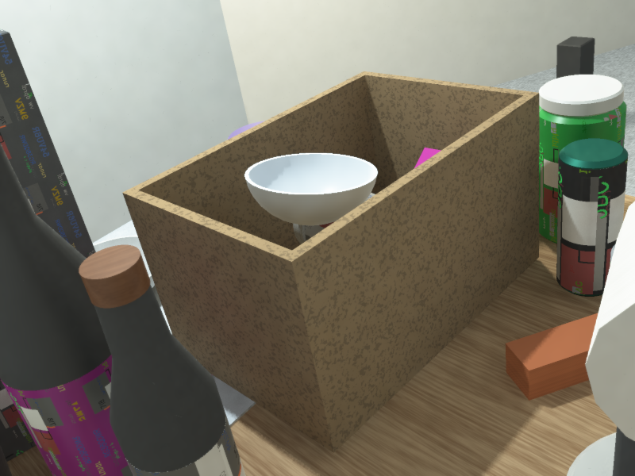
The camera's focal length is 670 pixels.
the spot at pixel (x=579, y=55) z distance from camera: 248.8 cm
the can at (x=589, y=213) depth (from camera): 55.6 cm
spatial distance the bowl at (x=311, y=180) to the spot at pixel (x=101, y=220): 61.5 cm
